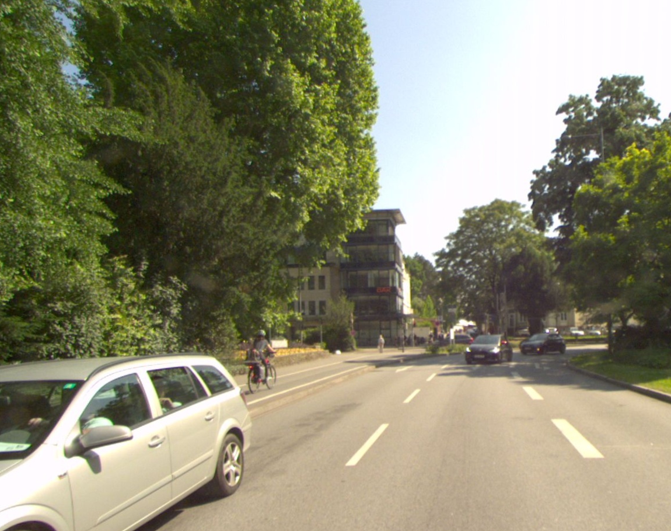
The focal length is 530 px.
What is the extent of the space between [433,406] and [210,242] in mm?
10653

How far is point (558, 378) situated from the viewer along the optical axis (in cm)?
1739

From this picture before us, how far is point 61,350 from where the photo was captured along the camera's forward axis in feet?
46.4

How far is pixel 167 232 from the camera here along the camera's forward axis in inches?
791

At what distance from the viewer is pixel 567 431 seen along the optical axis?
25.7ft

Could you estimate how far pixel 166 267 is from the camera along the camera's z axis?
67.4 feet

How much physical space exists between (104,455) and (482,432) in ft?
19.8

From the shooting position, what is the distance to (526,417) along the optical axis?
946cm

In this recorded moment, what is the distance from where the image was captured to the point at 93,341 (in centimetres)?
1506

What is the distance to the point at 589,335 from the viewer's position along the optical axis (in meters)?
65.0

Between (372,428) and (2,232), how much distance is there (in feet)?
22.9

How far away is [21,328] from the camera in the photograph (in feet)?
45.4

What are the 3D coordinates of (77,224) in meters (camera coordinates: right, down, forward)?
(-5.75, -0.85, 14.70)

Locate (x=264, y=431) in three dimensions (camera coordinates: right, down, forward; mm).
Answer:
(-1247, 3148, 10380)

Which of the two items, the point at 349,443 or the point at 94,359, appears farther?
the point at 94,359

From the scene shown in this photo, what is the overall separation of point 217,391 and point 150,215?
54.9 ft

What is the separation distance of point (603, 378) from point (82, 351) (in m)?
14.6

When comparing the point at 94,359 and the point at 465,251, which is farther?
the point at 465,251

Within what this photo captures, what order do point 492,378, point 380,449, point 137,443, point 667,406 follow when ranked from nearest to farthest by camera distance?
point 137,443 → point 380,449 → point 667,406 → point 492,378

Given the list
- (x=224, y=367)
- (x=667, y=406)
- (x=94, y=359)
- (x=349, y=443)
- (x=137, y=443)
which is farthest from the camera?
(x=224, y=367)

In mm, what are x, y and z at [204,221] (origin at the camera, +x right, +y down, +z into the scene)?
(-3924, -1330, 19179)

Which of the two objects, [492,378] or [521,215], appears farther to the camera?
[521,215]

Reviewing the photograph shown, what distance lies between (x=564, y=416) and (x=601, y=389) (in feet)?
16.7
